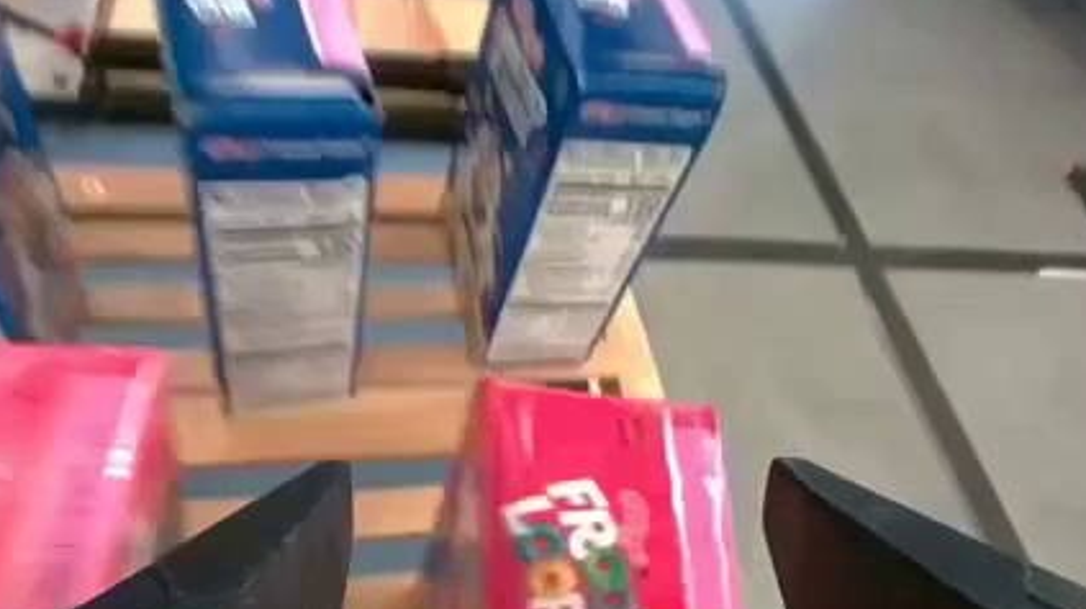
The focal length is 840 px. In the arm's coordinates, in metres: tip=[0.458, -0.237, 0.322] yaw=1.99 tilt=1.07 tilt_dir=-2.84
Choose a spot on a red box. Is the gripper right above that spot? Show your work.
Red box: pixel (568, 587)
Spot straight below the gripper: (542, 572)
Error right in the image ≈ 0.004 m
Error up in the image ≈ -0.002 m
Image right, in the arm's axes = (cos(yaw), sin(yaw)) = (cos(1.99), sin(1.99)) = (-0.407, 0.913)
Image up, in the arm's axes = (-sin(yaw), cos(yaw)) = (-0.913, -0.407)
Move = error right × image right + error up × image up = 0.004 × (-0.407, 0.913) + (-0.002) × (-0.913, -0.407) = (0.000, 0.004) m
Target = tip + move = (0.458, -0.237) + (0.000, 0.004) = (0.458, -0.233) m
Distance to move = √(0.000² + 0.004²) = 0.004 m
Lined up (within 0.02 m)? 0.004 < 0.02, so yes
